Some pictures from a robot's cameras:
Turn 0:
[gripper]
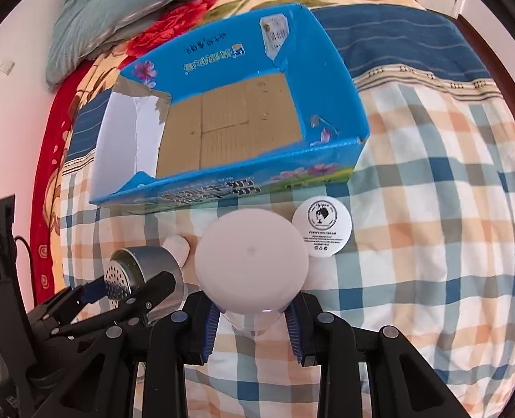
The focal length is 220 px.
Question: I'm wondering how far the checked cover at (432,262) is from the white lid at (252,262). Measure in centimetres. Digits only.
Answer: 23.9

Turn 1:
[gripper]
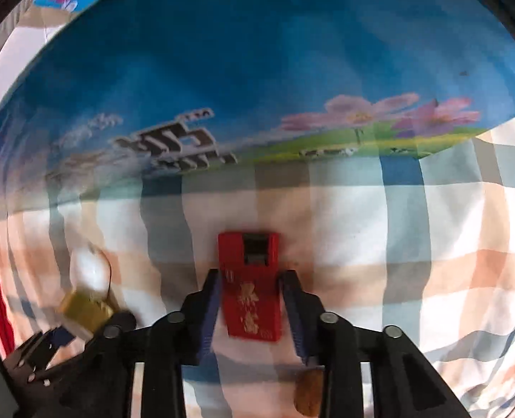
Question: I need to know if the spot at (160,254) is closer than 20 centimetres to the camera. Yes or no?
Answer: Yes

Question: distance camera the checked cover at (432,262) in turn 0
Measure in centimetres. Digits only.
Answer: 19.1

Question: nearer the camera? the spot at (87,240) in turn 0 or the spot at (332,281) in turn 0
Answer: spot at (332,281) in turn 0

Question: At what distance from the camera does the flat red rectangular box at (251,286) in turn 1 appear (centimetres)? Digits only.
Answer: 11.1

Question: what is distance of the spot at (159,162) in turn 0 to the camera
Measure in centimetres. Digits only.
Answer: 34.4

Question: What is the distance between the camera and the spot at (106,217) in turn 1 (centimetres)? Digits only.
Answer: 13.1

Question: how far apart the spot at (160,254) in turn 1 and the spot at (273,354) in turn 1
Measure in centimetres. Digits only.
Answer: 9.5

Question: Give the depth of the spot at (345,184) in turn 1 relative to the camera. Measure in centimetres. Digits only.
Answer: 10.6

